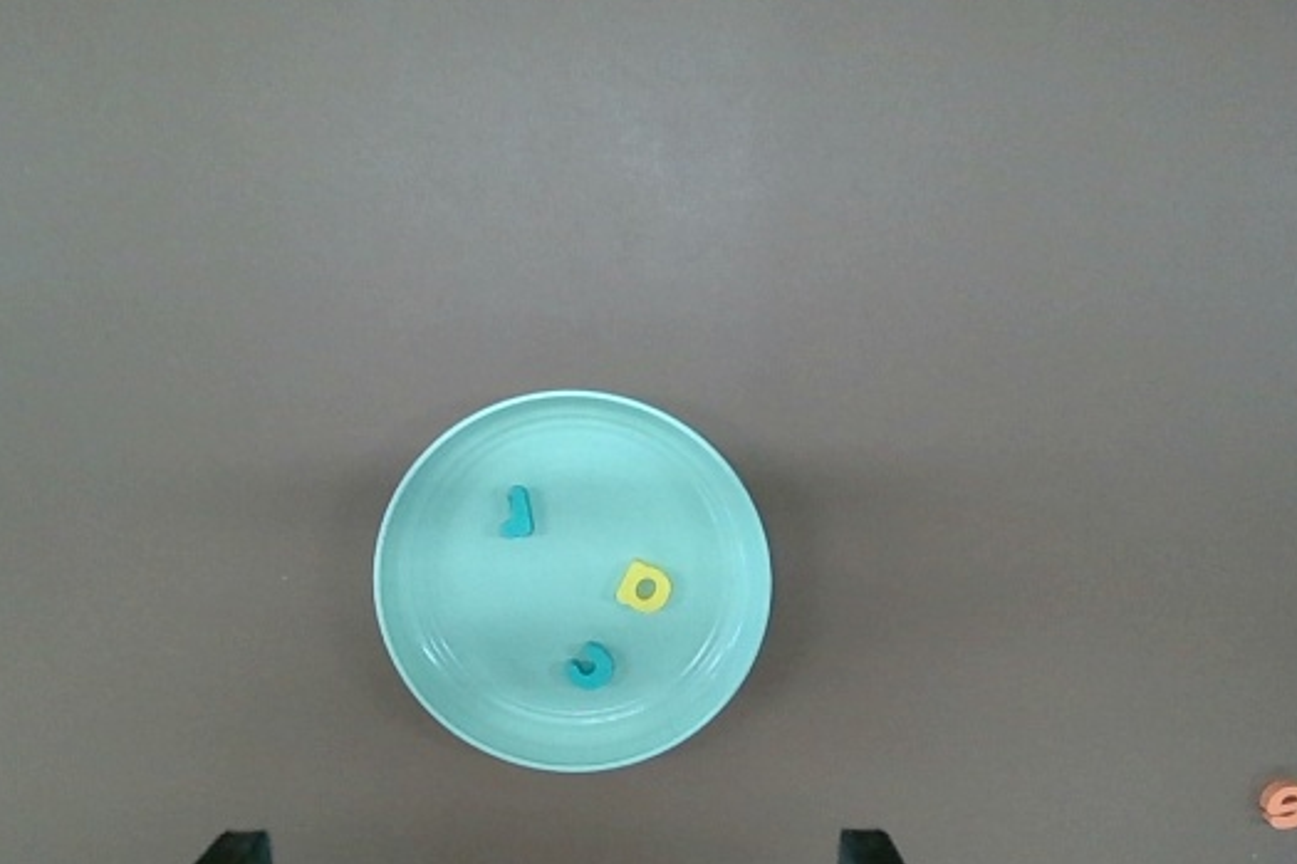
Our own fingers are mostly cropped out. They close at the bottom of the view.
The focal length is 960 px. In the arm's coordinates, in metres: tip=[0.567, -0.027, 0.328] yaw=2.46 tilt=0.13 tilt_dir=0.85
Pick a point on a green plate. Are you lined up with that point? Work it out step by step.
Green plate: at (464, 627)
Where the gripper would land: (601, 467)
Offset right in the image: about -0.075 m
Offset up in the image: about -0.083 m
Image right, in the arm's axes = (cos(yaw), sin(yaw)) = (cos(2.46), sin(2.46)) = (-0.777, 0.630)
Image up, in the arm's axes = (-sin(yaw), cos(yaw)) = (-0.630, -0.777)
Move = offset right * image right + offset up * image up = -0.075 * (-0.777, 0.630) + (-0.083) * (-0.630, -0.777) = (0.111, 0.017) m
Goal = tip + move = (0.567, -0.027) + (0.111, 0.017) = (0.678, -0.010) m
Length of the move = sqrt(0.111^2 + 0.017^2) = 0.112 m
Lined up (within 0.02 m)? 0.112 >= 0.02, so no
